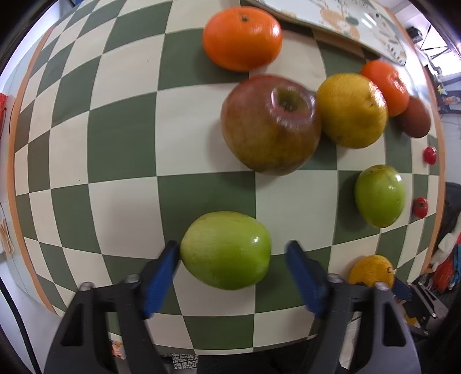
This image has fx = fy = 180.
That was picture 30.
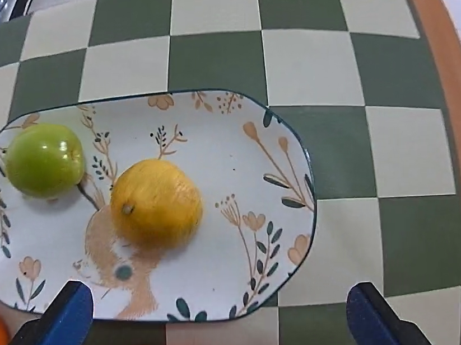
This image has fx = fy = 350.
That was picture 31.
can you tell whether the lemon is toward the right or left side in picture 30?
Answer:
Right.
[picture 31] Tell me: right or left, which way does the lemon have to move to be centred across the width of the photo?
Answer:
Right.
